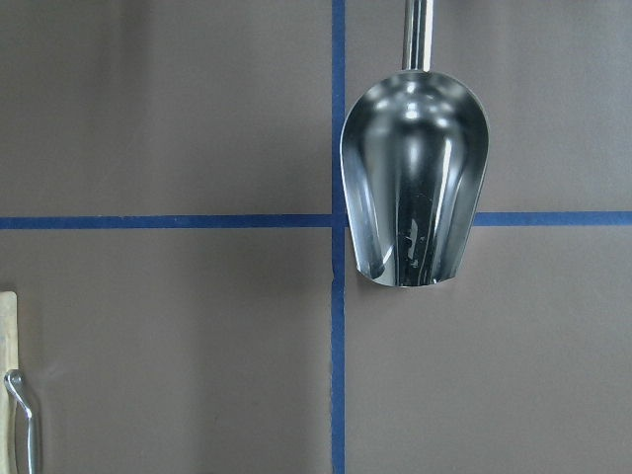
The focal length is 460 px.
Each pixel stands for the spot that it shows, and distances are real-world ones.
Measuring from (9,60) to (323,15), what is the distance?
0.26m

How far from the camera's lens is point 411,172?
12.10 inches

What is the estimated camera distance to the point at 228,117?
35.6cm

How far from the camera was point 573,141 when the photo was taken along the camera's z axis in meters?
0.33

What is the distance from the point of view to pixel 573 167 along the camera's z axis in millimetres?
331

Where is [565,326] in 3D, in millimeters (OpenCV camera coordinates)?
(180, 66, 330)

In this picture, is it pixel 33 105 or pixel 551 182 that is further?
pixel 33 105

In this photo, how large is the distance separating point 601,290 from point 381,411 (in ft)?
0.60

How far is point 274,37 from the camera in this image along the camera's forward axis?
13.93 inches

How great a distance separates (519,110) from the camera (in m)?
0.34

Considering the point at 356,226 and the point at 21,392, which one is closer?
the point at 356,226

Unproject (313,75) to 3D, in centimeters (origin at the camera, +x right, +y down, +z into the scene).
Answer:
(-0.3, -12.3, 35.1)

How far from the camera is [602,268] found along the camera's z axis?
0.33m

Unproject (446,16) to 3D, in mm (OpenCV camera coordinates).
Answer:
(97, -164, 341)

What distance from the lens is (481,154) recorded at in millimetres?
298

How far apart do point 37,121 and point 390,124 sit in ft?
0.94

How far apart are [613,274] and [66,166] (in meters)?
0.42

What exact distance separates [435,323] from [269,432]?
151 mm

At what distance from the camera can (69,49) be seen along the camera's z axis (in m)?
0.37

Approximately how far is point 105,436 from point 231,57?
31.4 cm

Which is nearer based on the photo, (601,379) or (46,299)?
(601,379)
